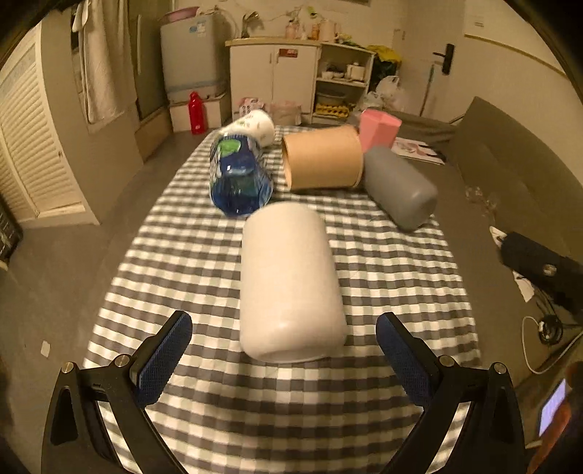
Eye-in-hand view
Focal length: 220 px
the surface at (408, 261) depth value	22 centimetres.
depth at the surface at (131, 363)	6 centimetres.
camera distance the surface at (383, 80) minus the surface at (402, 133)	49 centimetres.
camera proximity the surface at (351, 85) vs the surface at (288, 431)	The surface at (288, 431).
